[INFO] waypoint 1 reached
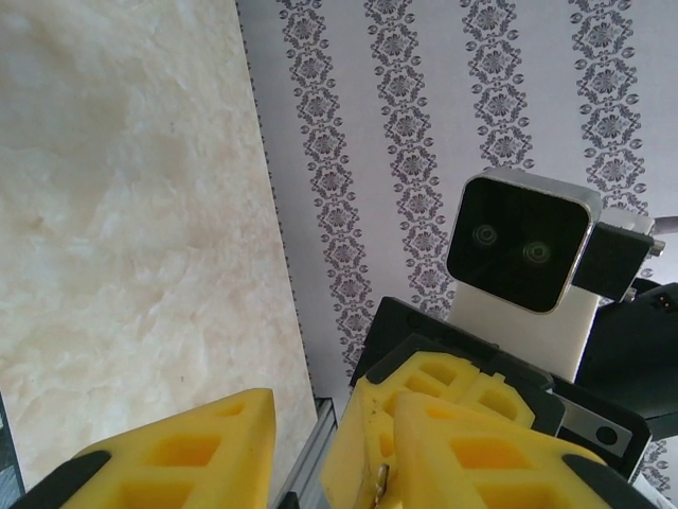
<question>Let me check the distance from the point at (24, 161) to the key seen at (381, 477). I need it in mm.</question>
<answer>~283 mm</answer>
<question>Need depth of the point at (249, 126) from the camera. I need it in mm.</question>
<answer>~575 mm</answer>
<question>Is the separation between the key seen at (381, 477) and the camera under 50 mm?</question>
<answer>Nope</answer>
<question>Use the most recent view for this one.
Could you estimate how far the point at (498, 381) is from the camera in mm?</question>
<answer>~132 mm</answer>
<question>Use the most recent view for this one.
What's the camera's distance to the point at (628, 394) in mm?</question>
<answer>~190 mm</answer>
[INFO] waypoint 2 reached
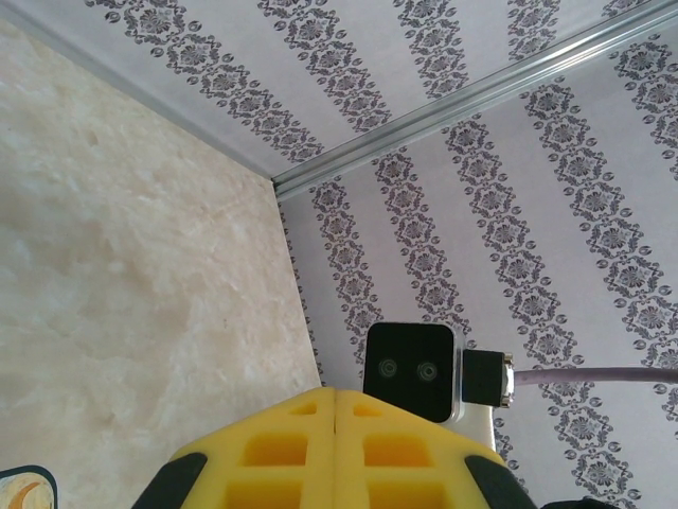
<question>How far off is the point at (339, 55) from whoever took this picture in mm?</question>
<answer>~563 mm</answer>
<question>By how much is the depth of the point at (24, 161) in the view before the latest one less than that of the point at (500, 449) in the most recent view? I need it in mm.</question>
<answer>356 mm</answer>
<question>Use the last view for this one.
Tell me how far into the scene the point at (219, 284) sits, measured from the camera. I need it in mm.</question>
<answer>~505 mm</answer>
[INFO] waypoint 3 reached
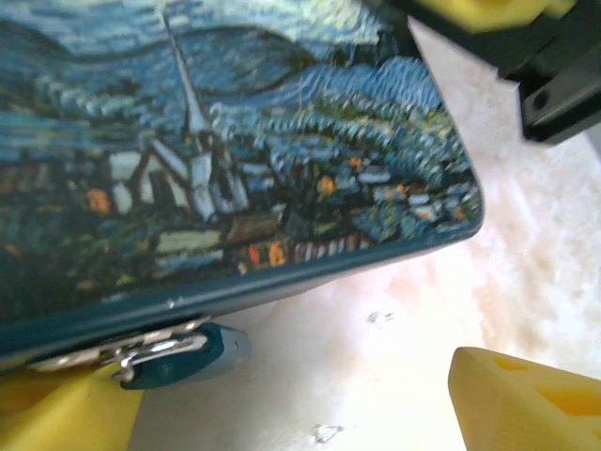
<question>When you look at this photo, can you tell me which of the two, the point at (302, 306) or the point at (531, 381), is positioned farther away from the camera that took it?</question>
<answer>The point at (302, 306)</answer>
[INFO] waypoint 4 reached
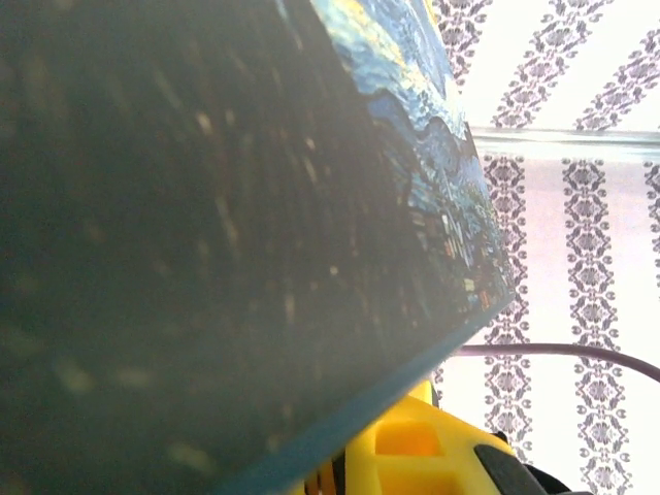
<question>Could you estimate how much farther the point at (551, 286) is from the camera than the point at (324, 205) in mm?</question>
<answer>~602 mm</answer>
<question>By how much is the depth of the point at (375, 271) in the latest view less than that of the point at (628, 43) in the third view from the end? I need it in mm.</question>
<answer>564 mm</answer>
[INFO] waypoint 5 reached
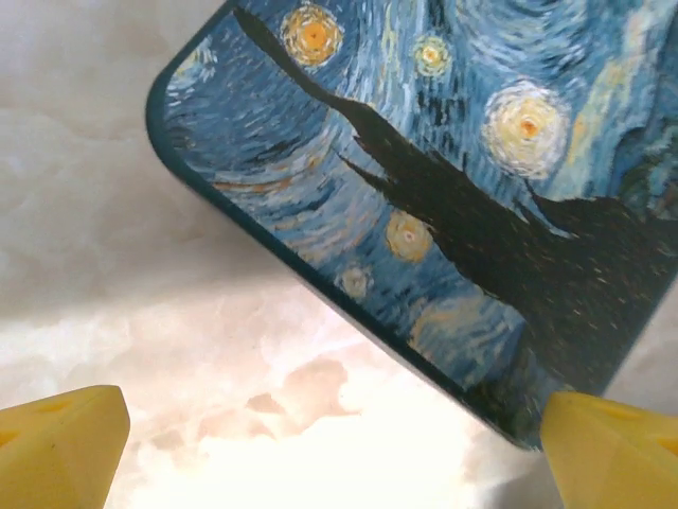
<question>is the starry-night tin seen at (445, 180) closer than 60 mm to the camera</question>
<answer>Nope</answer>
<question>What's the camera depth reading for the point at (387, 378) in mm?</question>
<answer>~172 mm</answer>
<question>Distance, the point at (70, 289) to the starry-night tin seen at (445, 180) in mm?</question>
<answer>~131 mm</answer>
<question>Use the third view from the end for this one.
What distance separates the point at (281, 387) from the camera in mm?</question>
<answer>~126 mm</answer>
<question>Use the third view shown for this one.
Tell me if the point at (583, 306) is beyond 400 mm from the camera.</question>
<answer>Nope</answer>
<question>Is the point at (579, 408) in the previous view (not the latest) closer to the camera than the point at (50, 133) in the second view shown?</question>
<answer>Nope</answer>
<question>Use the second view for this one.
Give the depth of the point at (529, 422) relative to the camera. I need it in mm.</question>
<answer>~604 mm</answer>
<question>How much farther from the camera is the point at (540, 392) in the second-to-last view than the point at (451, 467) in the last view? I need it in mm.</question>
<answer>443 mm</answer>
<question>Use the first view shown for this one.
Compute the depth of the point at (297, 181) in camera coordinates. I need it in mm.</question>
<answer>~690 mm</answer>
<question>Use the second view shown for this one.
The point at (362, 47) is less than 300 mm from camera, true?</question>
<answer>Nope</answer>
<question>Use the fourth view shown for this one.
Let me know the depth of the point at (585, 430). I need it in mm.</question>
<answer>~602 mm</answer>
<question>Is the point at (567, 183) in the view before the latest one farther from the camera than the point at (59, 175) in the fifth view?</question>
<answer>Yep</answer>
